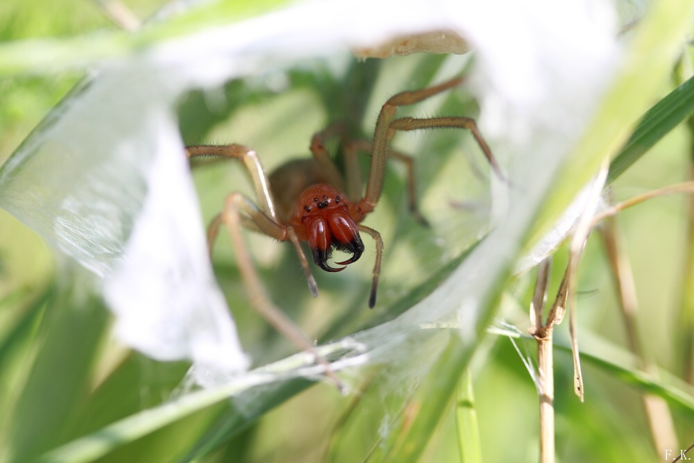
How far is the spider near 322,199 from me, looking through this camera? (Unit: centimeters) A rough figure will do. 6 centimeters
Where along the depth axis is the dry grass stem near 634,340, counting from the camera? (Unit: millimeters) 63 millimeters
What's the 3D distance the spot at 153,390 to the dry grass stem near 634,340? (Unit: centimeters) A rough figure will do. 3 centimeters
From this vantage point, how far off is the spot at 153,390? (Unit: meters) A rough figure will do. 0.06 meters
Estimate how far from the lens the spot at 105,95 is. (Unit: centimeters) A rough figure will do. 4 centimeters
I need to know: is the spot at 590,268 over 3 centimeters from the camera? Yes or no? yes
